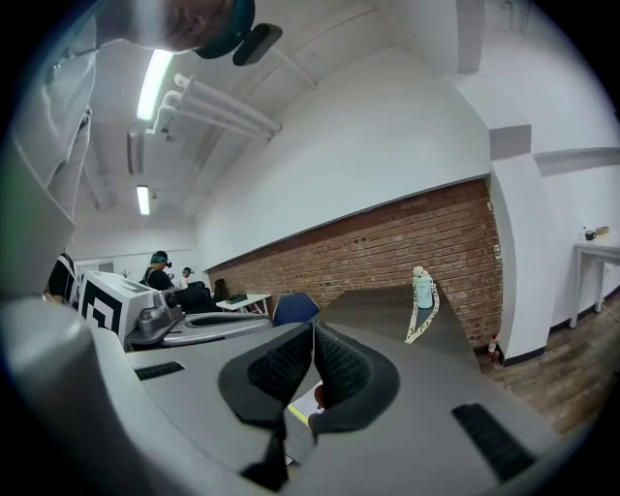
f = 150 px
The range from the camera to the spot at pixel <225, 132> is 1.64 metres.
The distance separating the spot at pixel <340, 232> and the spot at pixel <278, 159> is roughly 1.22 metres.
Of the pair the spot at pixel <337, 174> and the spot at pixel <340, 232>, the one farther out is the spot at pixel <340, 232>.
Along the camera's viewing axis, the spot at pixel <278, 159> is 1.64 metres out.
Between the spot at pixel <360, 290> and the spot at pixel <195, 206>, the one lying at greater depth is the spot at pixel <195, 206>.
The spot at pixel <277, 166> is at a depth of 1.66 metres.
Between the spot at pixel <360, 290> and the spot at pixel <337, 174>, the distance is 1.10 metres.
